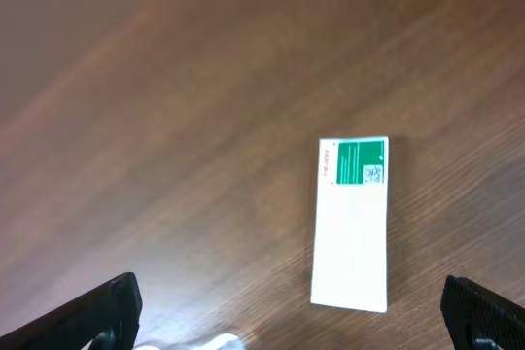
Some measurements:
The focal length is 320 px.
Q: Can you estimate how wide the white box at (348, 282) actually is?
A: 49 millimeters.
Q: What size is the white box at (348, 282) along its longest edge?
A: 119 millimeters.
Q: How far does the camera sit from the white box at (348, 282)?
A: 214 millimeters.
